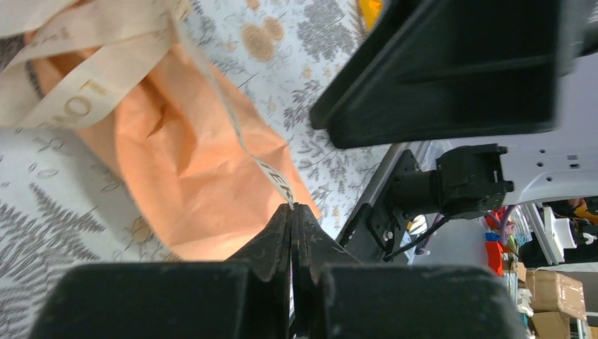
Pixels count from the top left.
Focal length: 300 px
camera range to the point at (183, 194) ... 8.4 inches.
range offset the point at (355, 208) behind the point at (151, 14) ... 9.1 inches.
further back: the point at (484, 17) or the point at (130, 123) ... The point at (130, 123).
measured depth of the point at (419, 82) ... 4.4 inches.
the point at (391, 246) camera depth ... 16.7 inches.
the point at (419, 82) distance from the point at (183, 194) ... 6.7 inches.
